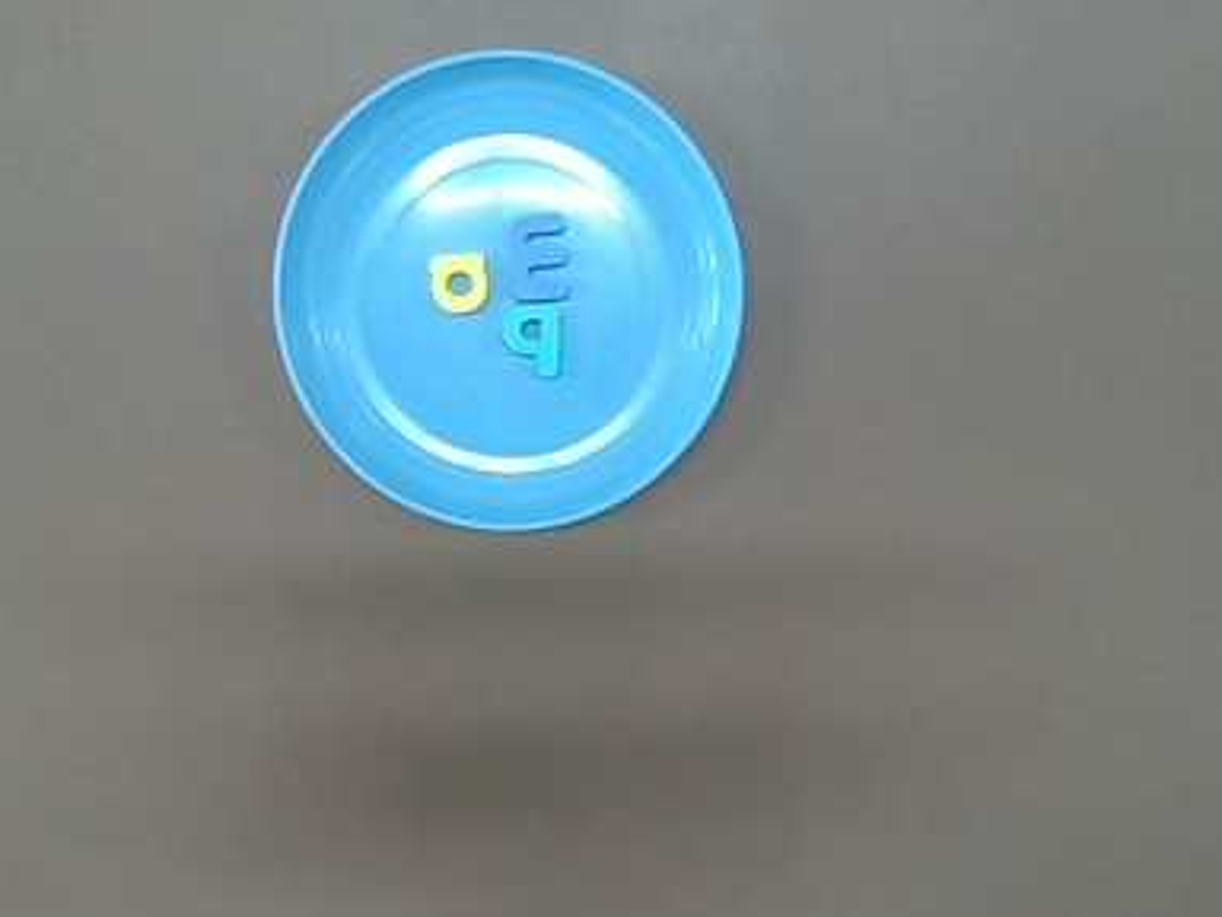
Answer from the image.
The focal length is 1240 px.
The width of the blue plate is 0.20 meters.
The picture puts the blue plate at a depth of 0.53 meters.
